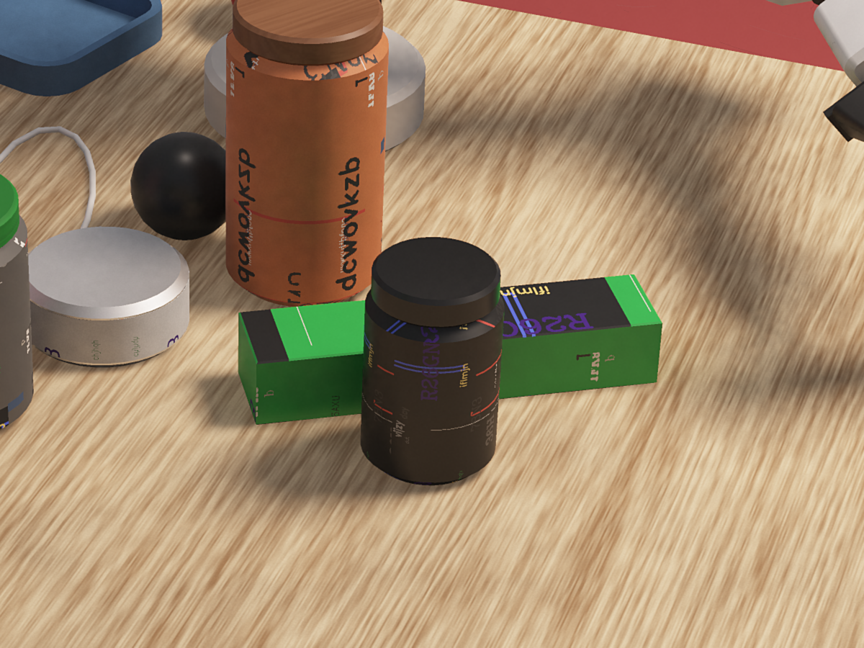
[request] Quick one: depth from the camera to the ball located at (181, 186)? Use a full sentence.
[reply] From the lens, the ball located at (181, 186) is about 1.49 metres away.
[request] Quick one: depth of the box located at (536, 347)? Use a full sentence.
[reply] From the lens, the box located at (536, 347) is about 1.40 metres away.
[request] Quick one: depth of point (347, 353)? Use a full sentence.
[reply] From the lens, point (347, 353) is about 1.37 metres away.
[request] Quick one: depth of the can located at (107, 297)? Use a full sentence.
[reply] From the lens, the can located at (107, 297) is about 1.41 metres away.
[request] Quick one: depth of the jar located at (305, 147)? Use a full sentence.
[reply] From the lens, the jar located at (305, 147) is about 1.42 metres away.
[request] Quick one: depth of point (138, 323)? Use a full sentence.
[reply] From the lens, point (138, 323) is about 1.41 metres away.
